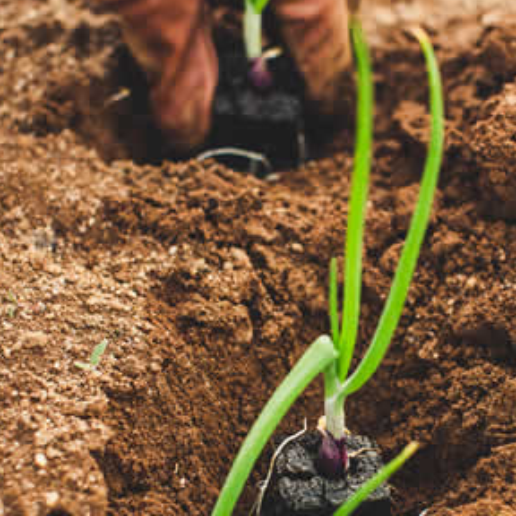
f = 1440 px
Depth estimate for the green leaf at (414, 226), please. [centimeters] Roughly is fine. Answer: The camera is 53 centimeters from the green leaf at (414, 226).
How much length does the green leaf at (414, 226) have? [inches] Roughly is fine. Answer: I'd put the green leaf at (414, 226) at 5 inches.
